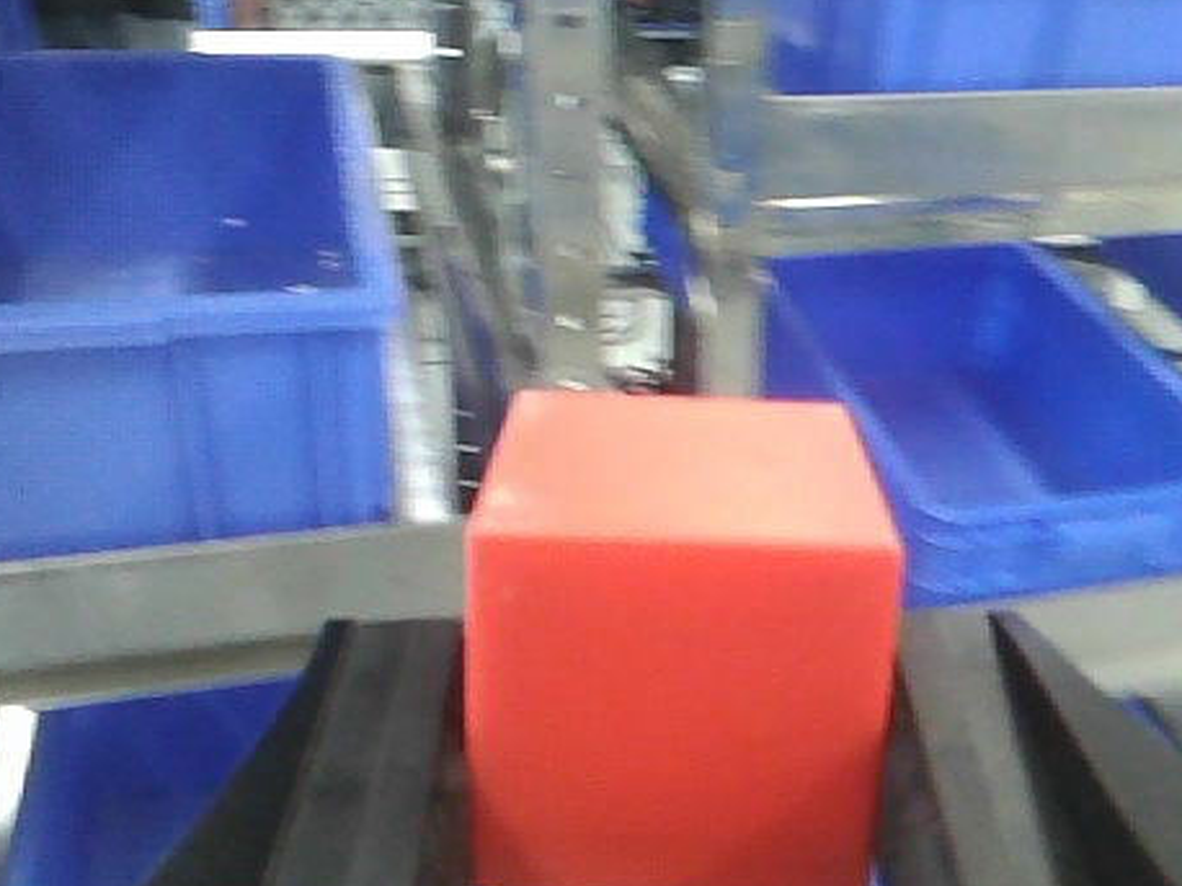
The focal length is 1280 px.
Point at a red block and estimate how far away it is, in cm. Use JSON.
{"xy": [687, 561], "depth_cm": 9.7}
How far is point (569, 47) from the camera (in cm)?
75.6
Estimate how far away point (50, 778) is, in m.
1.058
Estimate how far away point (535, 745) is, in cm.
10.3
